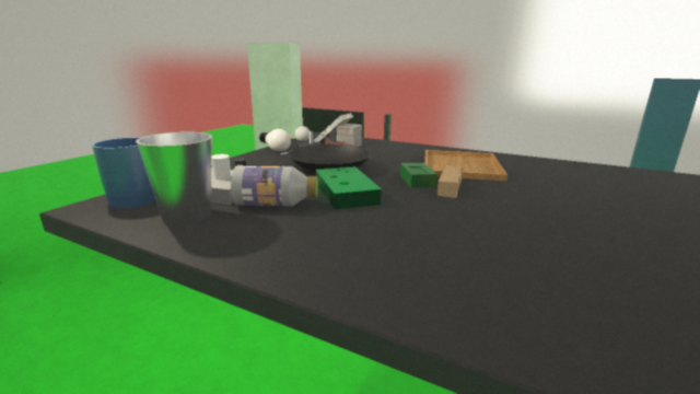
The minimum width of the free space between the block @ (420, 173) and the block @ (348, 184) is 3.1 inches.
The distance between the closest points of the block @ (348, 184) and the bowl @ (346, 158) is 0.5 inches.
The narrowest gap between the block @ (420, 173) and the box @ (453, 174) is 0.3 inches.
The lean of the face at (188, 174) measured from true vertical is 7°.
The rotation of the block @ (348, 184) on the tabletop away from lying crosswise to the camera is 73°.
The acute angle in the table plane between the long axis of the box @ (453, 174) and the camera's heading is 20°.
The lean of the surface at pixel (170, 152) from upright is 7°.
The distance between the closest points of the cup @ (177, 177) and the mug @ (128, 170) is 0.9 inches.
